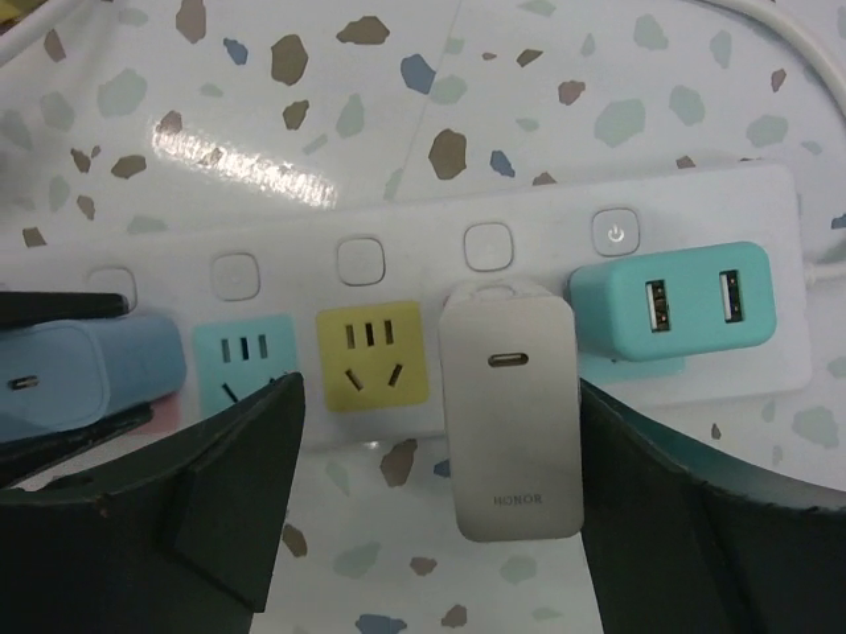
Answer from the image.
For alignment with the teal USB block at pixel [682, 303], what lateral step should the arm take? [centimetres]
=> Right 6.3 cm
